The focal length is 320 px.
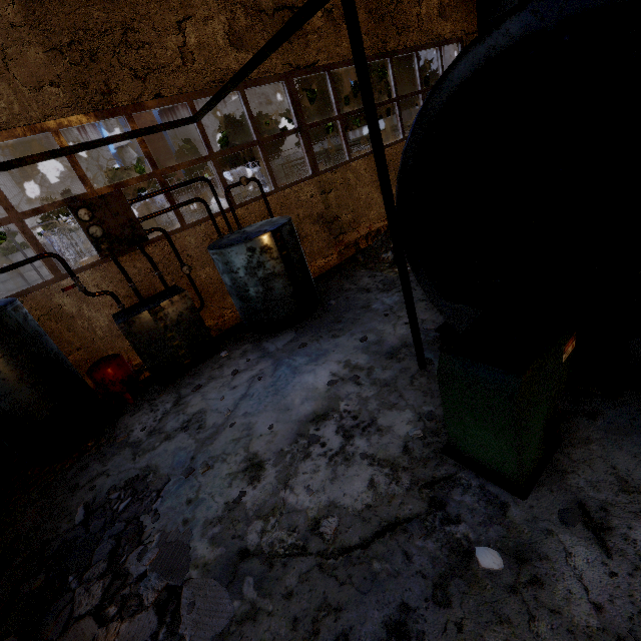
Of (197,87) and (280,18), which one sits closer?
(197,87)

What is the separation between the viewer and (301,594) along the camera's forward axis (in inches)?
111

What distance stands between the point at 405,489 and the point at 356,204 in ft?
28.6

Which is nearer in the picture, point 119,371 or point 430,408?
point 430,408

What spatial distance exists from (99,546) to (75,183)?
337ft

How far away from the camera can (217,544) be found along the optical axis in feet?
11.3

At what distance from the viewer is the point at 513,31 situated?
8.32 feet

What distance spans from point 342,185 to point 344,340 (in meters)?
5.66

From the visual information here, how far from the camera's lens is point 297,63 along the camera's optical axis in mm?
8117

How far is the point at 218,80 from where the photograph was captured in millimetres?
7125

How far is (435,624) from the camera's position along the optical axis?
94.3 inches

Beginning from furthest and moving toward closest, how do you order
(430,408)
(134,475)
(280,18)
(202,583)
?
(280,18) > (134,475) > (430,408) > (202,583)

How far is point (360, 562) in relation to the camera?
9.49 feet

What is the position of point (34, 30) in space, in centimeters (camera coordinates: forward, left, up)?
(533, 476, 482)

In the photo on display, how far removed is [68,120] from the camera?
5.83 meters

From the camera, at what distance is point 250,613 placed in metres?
2.81

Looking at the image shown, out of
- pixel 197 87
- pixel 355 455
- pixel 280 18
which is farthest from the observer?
pixel 280 18

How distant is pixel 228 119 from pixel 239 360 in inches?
1460

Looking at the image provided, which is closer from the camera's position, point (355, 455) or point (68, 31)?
point (355, 455)

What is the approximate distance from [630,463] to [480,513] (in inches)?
56.3

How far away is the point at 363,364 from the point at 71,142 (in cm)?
10740

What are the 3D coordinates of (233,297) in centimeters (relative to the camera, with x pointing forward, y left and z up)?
(730, 197, 51)

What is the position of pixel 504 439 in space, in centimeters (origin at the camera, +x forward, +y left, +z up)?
(278, -159, -103)
